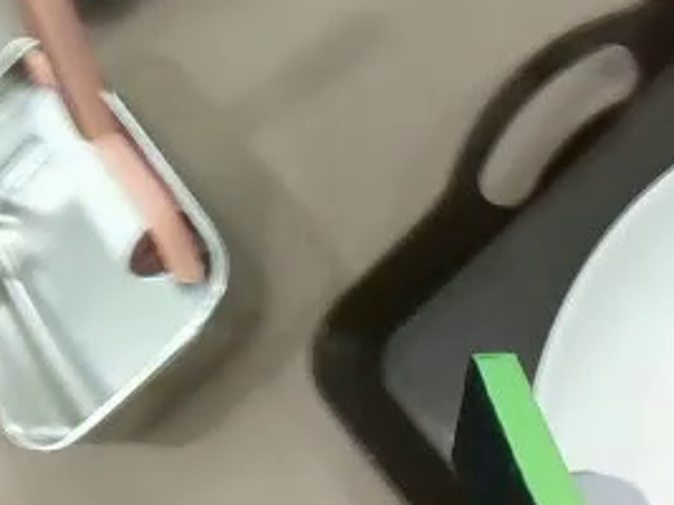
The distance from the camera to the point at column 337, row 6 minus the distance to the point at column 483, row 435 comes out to 297mm.
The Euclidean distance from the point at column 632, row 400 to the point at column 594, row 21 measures 147mm.
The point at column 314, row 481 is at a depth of 379mm.
